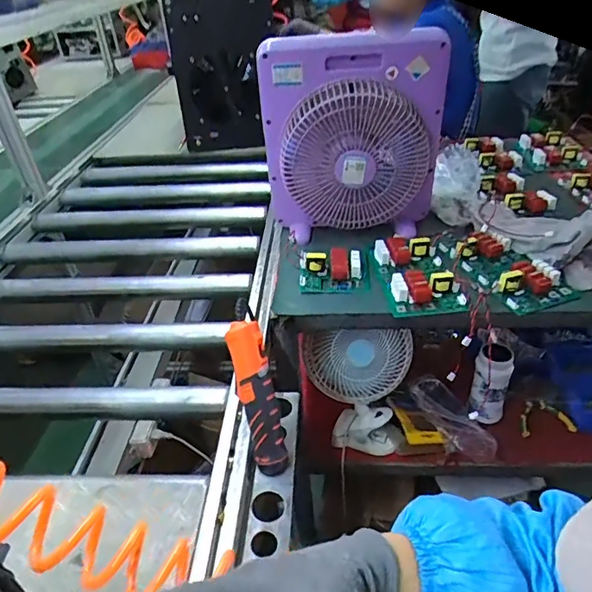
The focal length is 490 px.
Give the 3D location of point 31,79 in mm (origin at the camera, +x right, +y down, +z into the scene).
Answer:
(-1112, -909, 2042)

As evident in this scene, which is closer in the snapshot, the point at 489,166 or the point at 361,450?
the point at 361,450

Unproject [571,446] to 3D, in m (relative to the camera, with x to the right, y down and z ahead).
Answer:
(0.564, 0.308, 0.994)

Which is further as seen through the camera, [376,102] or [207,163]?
[207,163]

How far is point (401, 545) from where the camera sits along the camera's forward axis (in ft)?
1.13

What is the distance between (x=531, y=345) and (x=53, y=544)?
3.488 feet

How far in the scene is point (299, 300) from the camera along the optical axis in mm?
785

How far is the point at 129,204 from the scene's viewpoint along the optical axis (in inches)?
51.40

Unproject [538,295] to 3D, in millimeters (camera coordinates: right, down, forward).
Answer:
(383, -1, 768)

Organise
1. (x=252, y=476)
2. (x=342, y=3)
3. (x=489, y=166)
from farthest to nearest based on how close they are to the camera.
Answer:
(x=342, y=3) > (x=489, y=166) > (x=252, y=476)

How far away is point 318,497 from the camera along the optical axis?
115.2 cm

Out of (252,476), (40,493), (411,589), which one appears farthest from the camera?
(252,476)

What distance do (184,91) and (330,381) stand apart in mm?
888

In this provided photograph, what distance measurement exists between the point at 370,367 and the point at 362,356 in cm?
2.8

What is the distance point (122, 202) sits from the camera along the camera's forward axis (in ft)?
4.27

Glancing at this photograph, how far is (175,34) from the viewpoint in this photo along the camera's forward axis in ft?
4.05

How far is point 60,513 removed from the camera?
0.56 m

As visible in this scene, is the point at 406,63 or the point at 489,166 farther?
the point at 489,166

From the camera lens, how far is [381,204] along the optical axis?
0.88 m

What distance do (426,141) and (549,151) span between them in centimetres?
56.6

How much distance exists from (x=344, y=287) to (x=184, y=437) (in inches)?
16.92

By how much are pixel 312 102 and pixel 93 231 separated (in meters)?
0.78

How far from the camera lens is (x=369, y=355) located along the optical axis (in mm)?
918
